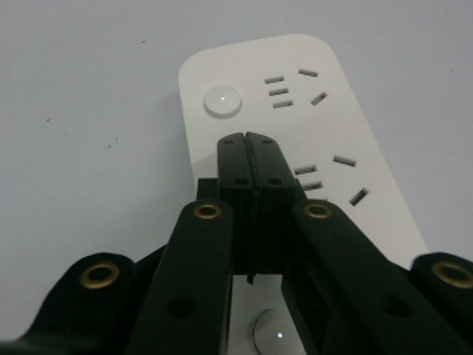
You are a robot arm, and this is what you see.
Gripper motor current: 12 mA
**Question:** How wide is the round button @ 222,101 from the gripper's point of view?
**Answer:** Roughly 0.015 meters.

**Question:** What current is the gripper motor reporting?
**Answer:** The gripper motor is reporting 12 mA.

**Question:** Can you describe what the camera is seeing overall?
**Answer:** A black gripper with its jaws closed is held over a white power strip. The strip has slotted outlets and round buttons, and it rests on a plain pale surface.

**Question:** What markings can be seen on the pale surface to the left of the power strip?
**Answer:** It is mostly plain, with a few small dark specks.

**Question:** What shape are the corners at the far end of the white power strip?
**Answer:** The corners at its far end are rounded.

